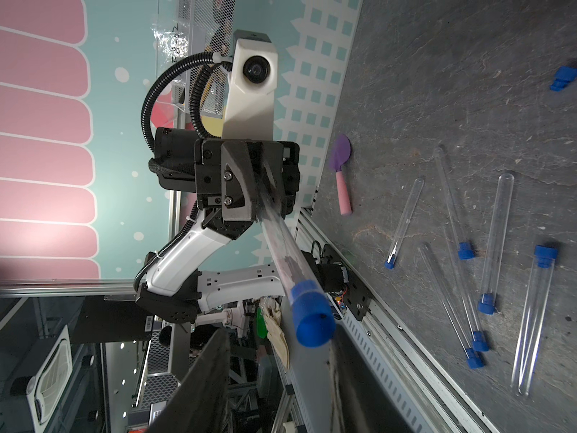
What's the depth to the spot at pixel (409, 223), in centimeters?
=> About 43.7 cm
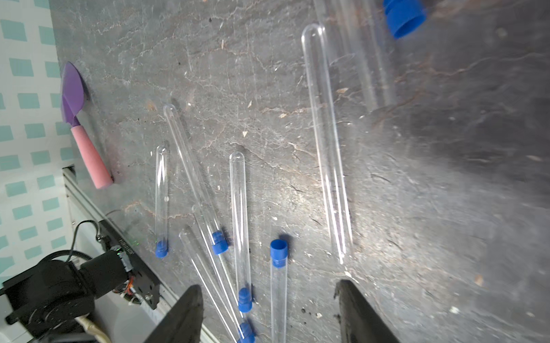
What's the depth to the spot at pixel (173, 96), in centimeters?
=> About 25.0 cm
